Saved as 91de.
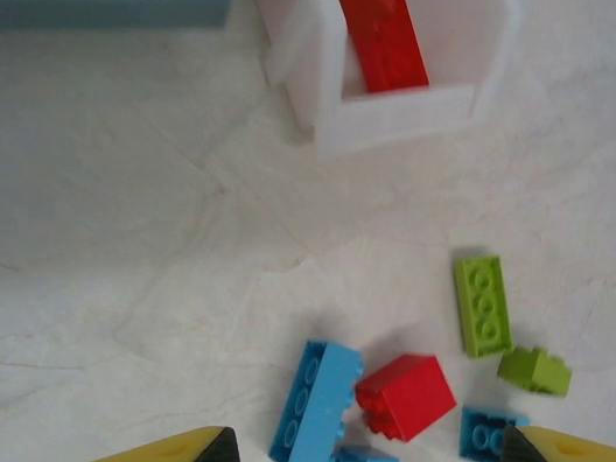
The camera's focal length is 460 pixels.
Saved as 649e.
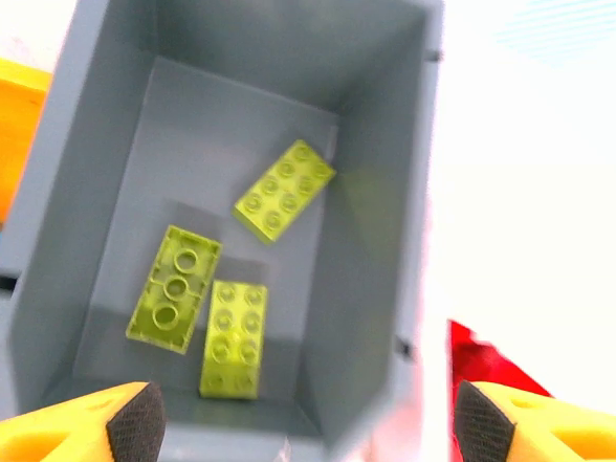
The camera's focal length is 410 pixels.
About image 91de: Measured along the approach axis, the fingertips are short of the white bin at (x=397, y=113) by 18.9 centimetres.
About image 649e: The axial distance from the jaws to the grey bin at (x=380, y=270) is 9.9 centimetres.
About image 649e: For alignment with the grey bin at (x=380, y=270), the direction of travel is right.
